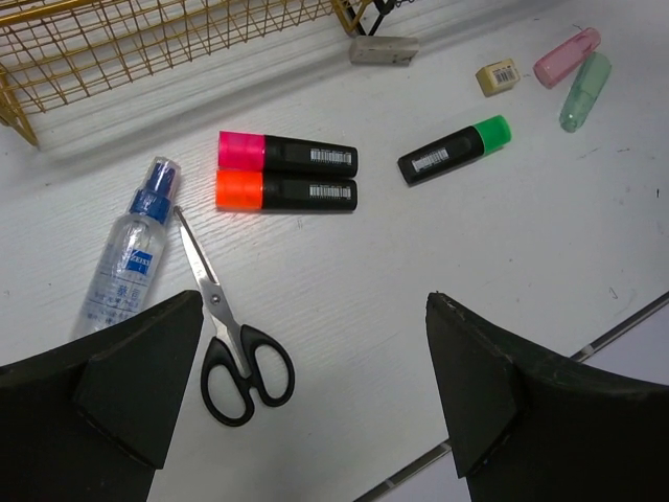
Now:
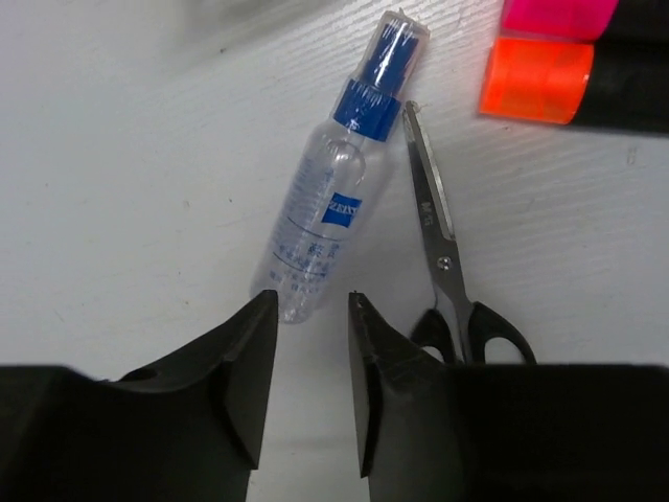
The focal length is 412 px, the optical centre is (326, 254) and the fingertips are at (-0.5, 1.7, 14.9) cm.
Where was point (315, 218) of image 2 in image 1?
[122, 267]
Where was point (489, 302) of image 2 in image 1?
[252, 323]
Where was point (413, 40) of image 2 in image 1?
[173, 169]
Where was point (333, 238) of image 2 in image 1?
[136, 282]
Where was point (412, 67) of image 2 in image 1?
[175, 185]
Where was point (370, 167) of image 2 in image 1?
[156, 236]
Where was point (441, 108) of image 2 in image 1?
[195, 208]
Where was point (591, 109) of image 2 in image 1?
[268, 200]
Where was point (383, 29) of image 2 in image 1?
[155, 165]
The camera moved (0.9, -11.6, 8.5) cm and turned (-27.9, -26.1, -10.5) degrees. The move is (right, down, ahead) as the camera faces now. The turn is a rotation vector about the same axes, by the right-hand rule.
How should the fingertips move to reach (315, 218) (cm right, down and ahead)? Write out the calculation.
Same point in image 1: (122, 267)
Lens distortion: small
With the camera's turn undone = (122, 267) rotated by (27.9, 26.1, 10.5) degrees = (336, 38)
Parallax in y = 38 − 218 = -180 px
Pixels from centre = 38 − 254 = -216 px
Depth = (focal length × move down − pixels from centre × move ahead) ÷ parallax = (412 × (-11.6) − (-216) × 8.5) ÷ (-180) = (-4779.2 − (-1836)) ÷ (-180) = -2943.2 ÷ (-180) = 16.4 cm
Right of the camera = (x − centre x) × depth ÷ focal length = (315 − 326) × 16.4 ÷ 412 = -0.4 cm
Down from the camera = (y − centre y) × depth ÷ focal length = (218 − 254) × 16.4 ÷ 412 = -1.4 cm
Offset = (right, down, depth) − fingertips = (-0.4, -1.4, 16.4) − (-0.5, 1.7, 14.9) = (0.1, -3.1, 1.5) cm
Between the fingers? no
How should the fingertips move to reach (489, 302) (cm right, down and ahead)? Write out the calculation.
Same point in image 1: (252, 323)
Lens distortion: small
With the camera's turn undone = (252, 323) rotated by (27.9, 26.1, 10.5) degrees = (455, 116)
Parallax in y = 116 − 302 = -186 px
Pixels from centre = 116 − 254 = -138 px
Depth = (focal length × move down − pixels from centre × move ahead) ÷ parallax = (412 × (-11.6) − (-138) × 8.5) ÷ (-186) = (-4779.2 − (-1173)) ÷ (-186) = -3606.2 ÷ (-186) = 19.4 cm
Right of the camera = (x − centre x) × depth ÷ focal length = (489 − 326) × 19.4 ÷ 412 = 7.7 cm
Down from the camera = (y − centre y) × depth ÷ focal length = (302 − 254) × 19.4 ÷ 412 = 2.3 cm
Offset = (right, down, depth) − fingertips = (7.7, 2.3, 19.4) − (-0.5, 1.7, 14.9) = (8.2, 0.6, 4.5) cm
Between the fingers? no
